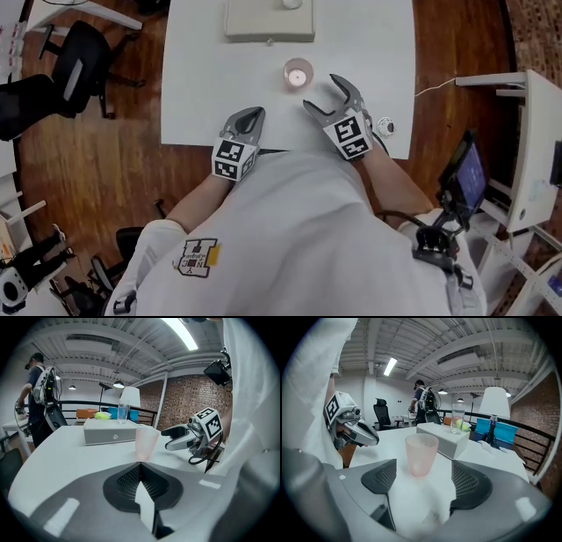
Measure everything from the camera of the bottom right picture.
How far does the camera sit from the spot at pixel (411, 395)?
around 383.2cm
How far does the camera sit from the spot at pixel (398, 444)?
around 30.5cm
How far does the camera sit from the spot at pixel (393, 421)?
around 334.6cm
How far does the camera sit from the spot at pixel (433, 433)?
around 27.6cm
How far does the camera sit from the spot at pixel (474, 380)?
around 269.9cm
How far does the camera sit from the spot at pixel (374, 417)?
around 291.6cm
